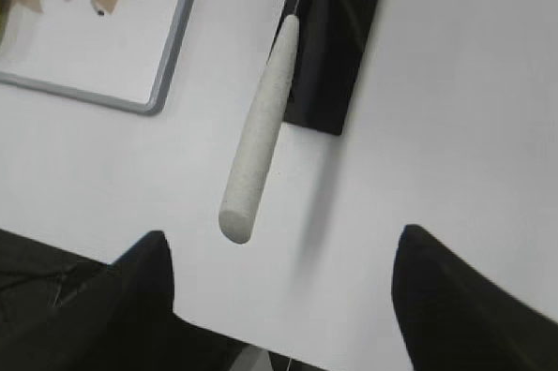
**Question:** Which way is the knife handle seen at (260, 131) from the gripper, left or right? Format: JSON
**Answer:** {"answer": "left"}

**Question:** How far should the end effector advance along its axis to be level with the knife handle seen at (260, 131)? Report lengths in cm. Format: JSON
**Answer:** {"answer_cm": 13.1}

